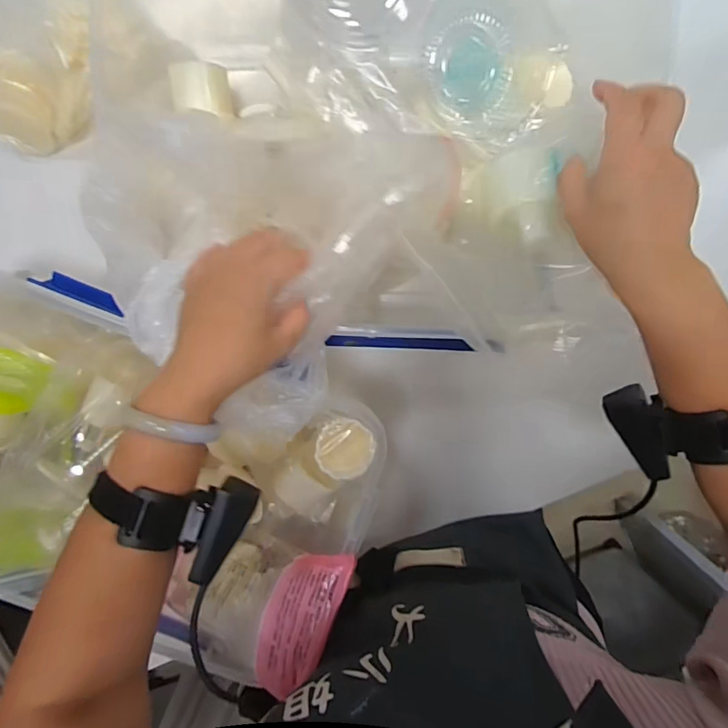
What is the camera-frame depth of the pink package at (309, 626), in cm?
41.1
